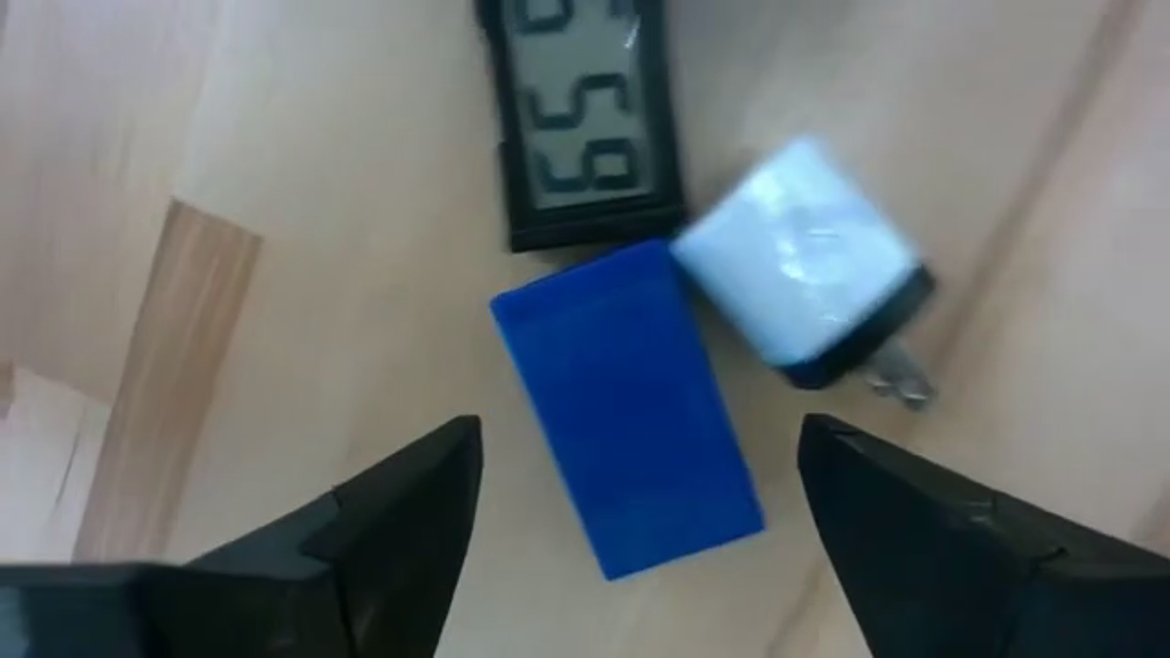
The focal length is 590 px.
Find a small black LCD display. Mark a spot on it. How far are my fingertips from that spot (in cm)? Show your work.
Where the fingertips would meet: pixel (645, 438), depth ≈ 11.0 cm
Small black LCD display: pixel (589, 125), depth ≈ 11.0 cm
Ahead = object depth - fingertip depth = 11.0 - 11.0 = 0.0 cm
Right of the fingertips ≈ -1.0 cm
Down from the fingertips ≈ -5.8 cm
Total distance = sqrt(ahead^2 + right^2 + down^2) = sqrt(0.0^2 + (-1.0)^2 + (-5.8)^2) = 5.9 cm
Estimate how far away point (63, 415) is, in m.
0.143
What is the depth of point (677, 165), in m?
0.110
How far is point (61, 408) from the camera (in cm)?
14.3
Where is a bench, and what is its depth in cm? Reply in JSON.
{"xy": [276, 167], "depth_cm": 12.6}
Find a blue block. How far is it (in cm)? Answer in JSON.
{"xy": [631, 406], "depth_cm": 11.0}
